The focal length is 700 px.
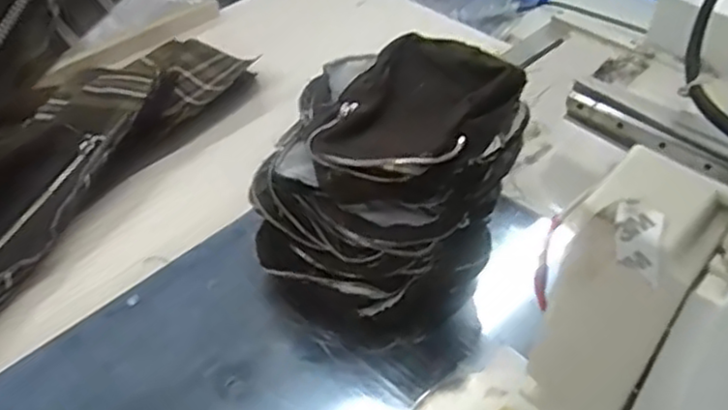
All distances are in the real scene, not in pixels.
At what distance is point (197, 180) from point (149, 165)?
5.1 centimetres

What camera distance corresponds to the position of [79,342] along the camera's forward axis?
0.50m

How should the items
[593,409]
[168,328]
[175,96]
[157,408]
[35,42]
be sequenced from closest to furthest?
[593,409] < [35,42] < [157,408] < [168,328] < [175,96]

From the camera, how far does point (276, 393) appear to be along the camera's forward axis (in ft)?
1.56

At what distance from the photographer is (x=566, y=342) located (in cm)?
29.3

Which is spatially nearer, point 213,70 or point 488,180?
point 488,180

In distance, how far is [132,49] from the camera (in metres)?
0.80

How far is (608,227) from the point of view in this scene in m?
0.24

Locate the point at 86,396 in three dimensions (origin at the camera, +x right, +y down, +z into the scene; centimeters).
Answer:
(-18.3, 12.7, 46.3)

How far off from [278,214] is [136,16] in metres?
0.44

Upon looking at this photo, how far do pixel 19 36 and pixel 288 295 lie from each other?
0.897 feet

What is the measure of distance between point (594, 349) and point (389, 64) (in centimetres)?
29.4

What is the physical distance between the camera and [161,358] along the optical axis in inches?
19.13

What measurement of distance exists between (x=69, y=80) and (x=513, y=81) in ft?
1.62

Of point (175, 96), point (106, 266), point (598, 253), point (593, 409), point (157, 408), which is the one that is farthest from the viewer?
point (175, 96)

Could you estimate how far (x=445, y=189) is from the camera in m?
0.46

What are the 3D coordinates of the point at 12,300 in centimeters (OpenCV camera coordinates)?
(-27.0, 7.3, 54.1)

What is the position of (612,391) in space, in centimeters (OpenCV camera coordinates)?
(10.3, 7.7, 29.2)

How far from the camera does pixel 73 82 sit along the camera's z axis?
2.441 ft

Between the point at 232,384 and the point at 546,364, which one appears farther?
the point at 232,384

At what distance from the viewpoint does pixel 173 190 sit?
643 mm

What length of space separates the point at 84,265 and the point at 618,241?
1.508 feet

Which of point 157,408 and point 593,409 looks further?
point 157,408
